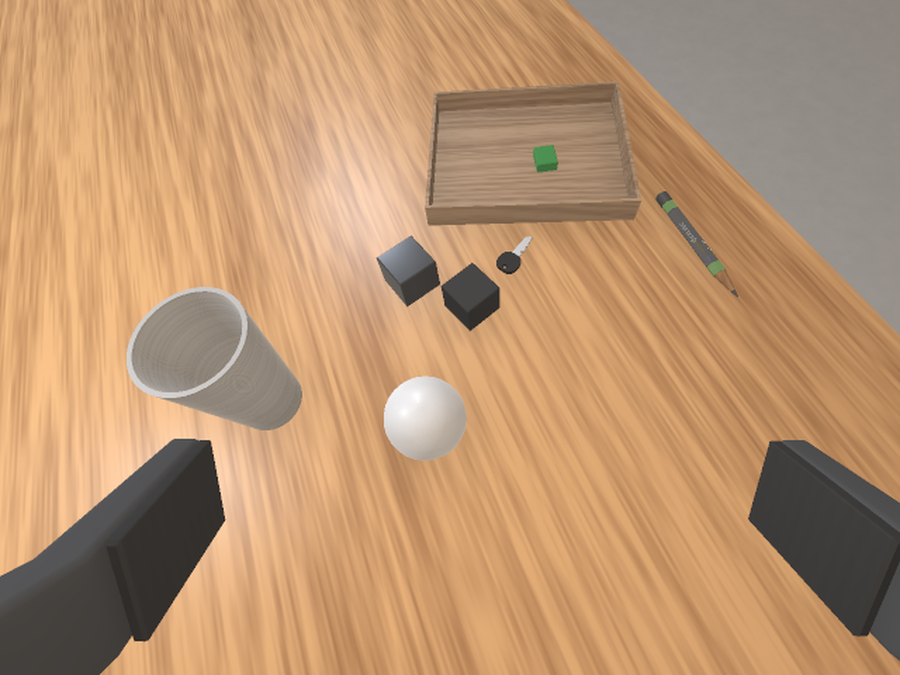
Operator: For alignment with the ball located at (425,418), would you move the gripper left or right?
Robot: left
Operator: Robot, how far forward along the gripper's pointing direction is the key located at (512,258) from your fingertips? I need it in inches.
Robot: 12.1 in
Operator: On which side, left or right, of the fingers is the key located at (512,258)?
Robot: right
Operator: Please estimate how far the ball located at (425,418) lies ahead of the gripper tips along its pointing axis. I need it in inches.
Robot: 6.7 in
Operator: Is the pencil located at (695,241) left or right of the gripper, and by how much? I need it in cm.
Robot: 19.6 cm right
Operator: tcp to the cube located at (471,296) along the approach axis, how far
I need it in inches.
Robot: 10.0 in
